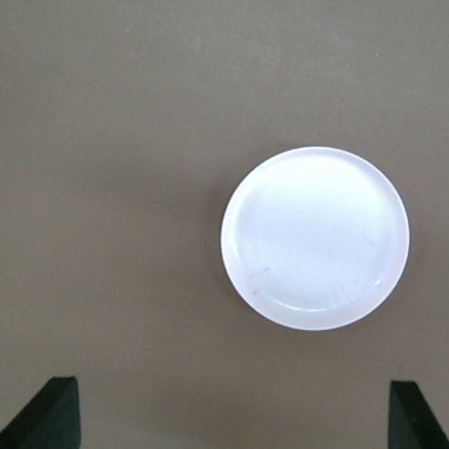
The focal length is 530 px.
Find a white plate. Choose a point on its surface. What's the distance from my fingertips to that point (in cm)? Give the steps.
Where the fingertips would meet: pixel (239, 393), depth ~ 16.4 cm
White plate: pixel (315, 222), depth ~ 53.1 cm
Ahead = object depth - fingertip depth = 53.1 - 16.4 = 36.7 cm
Right of the fingertips ~ 5.2 cm
Down from the fingertips ~ -3.8 cm
Distance = sqrt(ahead**2 + right**2 + down**2) = sqrt(36.7**2 + 5.2**2 + (-3.8)**2) = 37.3 cm
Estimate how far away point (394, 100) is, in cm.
51.9
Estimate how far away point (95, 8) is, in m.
0.507
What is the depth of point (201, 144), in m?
0.527
